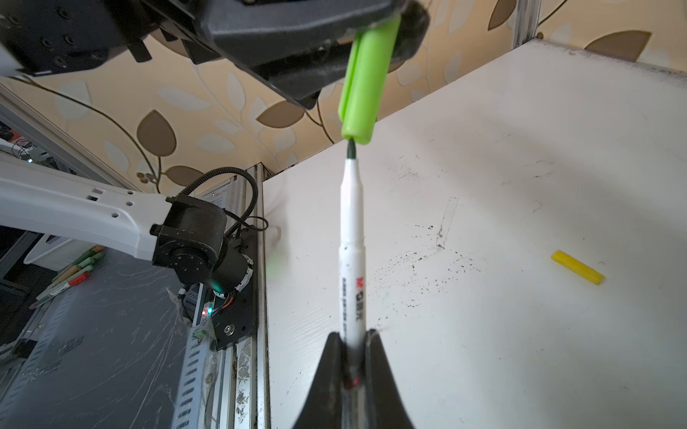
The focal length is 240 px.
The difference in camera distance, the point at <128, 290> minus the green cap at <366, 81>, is 40.3 centimeters.
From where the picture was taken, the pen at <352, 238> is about 8.3 centimeters away.
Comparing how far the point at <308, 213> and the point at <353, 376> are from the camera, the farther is the point at <308, 213>.
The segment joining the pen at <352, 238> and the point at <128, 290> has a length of 62.2 centimeters.
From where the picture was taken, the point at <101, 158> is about 52.1 centimeters away.
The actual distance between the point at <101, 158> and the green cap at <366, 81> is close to 70.8 centimeters.
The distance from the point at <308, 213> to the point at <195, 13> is 35.8 centimeters.
